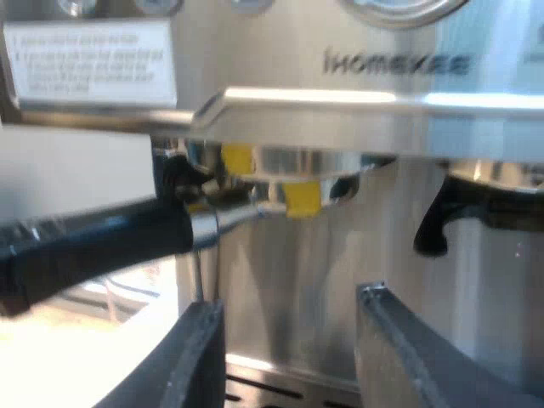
* **estimated 3D distance, the drip tray at (x=272, y=387) to the black spout at (x=431, y=230) (mm):** 160
* **the drip tray at (x=272, y=387) depth (mm):** 316
* **Euclidean distance the espresso machine at (x=340, y=93) to point (x=457, y=47) (mm):** 33
* **direct distance point (x=240, y=82)–point (x=457, y=21) (mm):** 64
* **distance from camera to the black spout at (x=431, y=230) (mm):** 209
* **dist point (x=272, y=388) to point (x=508, y=122) (mm):** 230
* **Euclidean distance point (x=111, y=31) to point (x=138, y=315) (mm):** 281
